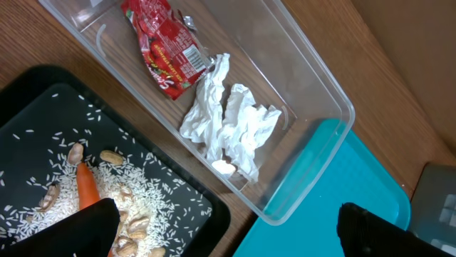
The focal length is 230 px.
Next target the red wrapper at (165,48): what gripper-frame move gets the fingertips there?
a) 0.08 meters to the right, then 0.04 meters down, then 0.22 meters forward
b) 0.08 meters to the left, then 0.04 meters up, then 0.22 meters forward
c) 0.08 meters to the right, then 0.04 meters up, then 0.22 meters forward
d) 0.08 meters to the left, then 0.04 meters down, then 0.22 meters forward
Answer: b
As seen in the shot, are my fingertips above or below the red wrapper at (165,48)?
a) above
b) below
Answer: b
